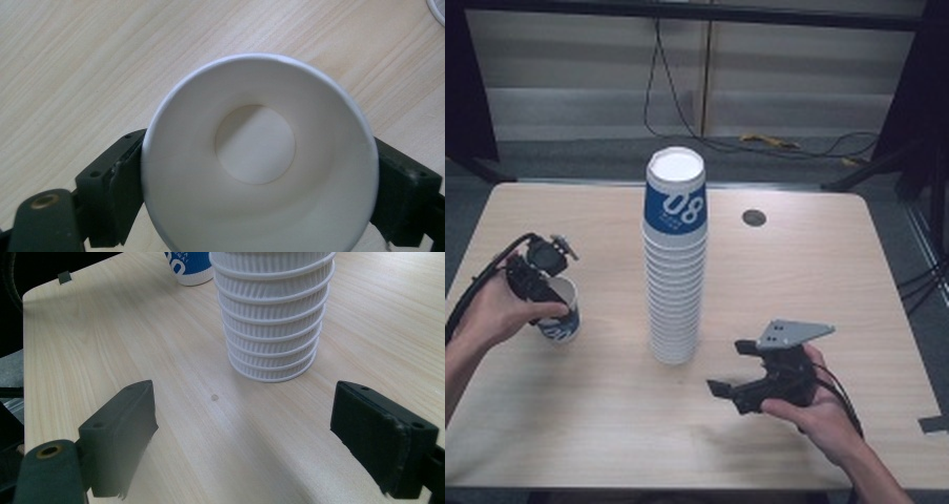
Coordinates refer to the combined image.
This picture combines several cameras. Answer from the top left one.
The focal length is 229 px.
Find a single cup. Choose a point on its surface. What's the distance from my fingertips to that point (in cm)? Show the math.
Where the fingertips would meet: pixel (242, 141), depth ≈ 11.4 cm
Single cup: pixel (259, 158), depth ≈ 14.7 cm
Ahead = object depth - fingertip depth = 14.7 - 11.4 = 3.3 cm
Right of the fingertips ≈ 1.4 cm
Down from the fingertips ≈ 1.3 cm
Total distance = √(ahead² + right² + down²) = √(3.3² + 1.4² + 1.3²) = 3.8 cm
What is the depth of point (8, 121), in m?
0.186
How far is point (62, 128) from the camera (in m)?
0.181
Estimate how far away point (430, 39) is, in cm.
15.1
